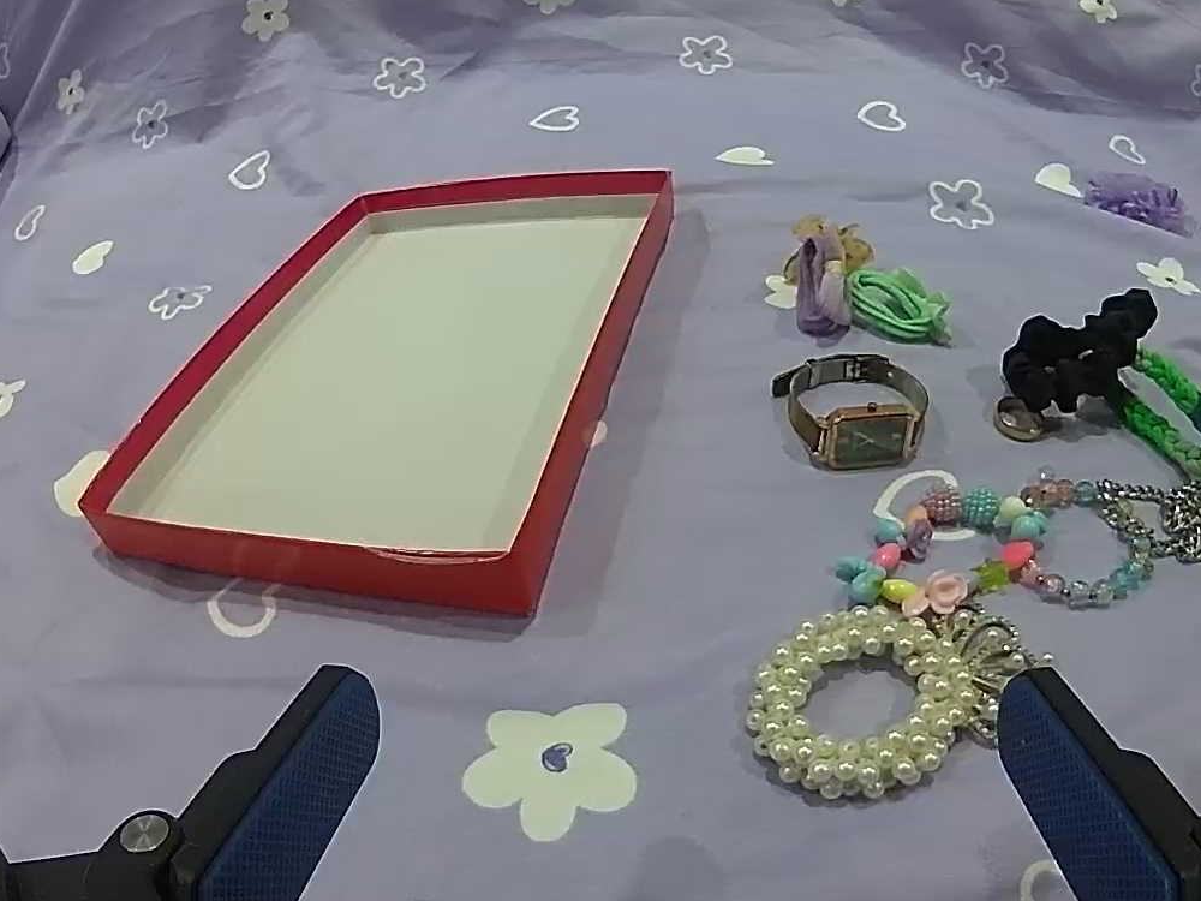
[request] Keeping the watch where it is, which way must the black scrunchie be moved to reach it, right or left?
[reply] left
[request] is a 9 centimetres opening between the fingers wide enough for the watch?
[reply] yes
